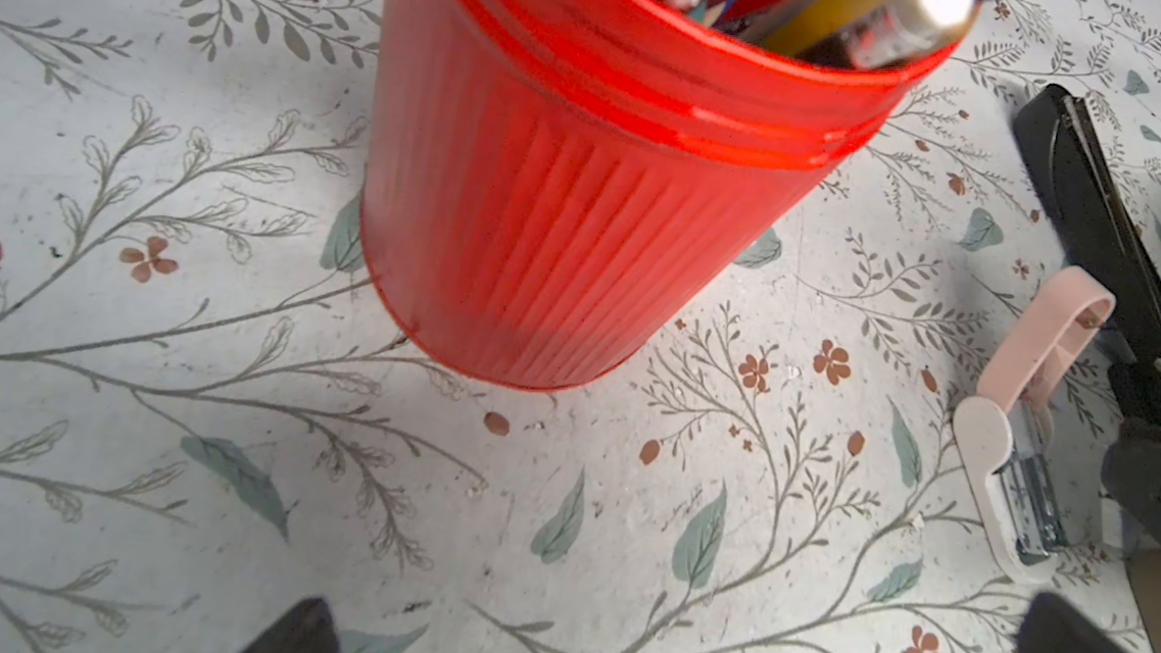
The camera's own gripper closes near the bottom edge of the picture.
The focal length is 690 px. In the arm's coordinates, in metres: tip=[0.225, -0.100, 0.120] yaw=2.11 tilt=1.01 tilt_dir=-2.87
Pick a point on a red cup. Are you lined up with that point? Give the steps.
Red cup: at (596, 181)
Spot straight below the gripper: (503, 639)
Offset right in the image: about -0.015 m (measured in the arm's xy plane; from this camera angle, the point appears right of the landing spot)
Offset up in the image: about 0.063 m
Image right, in the arm's axes = (cos(yaw), sin(yaw)) = (cos(2.11), sin(2.11)) = (-0.513, 0.858)
Image up, in the arm's axes = (-sin(yaw), cos(yaw)) = (-0.858, -0.513)
Move = offset right * image right + offset up * image up = -0.015 * (-0.513, 0.858) + 0.063 * (-0.858, -0.513) = (-0.046, -0.045) m
New position = tip + move = (0.225, -0.100) + (-0.046, -0.045) = (0.179, -0.145) m
Length of the move = sqrt((-0.046)^2 + (-0.045)^2) = 0.064 m
Lined up (within 0.02 m)? 0.064 >= 0.02, so no
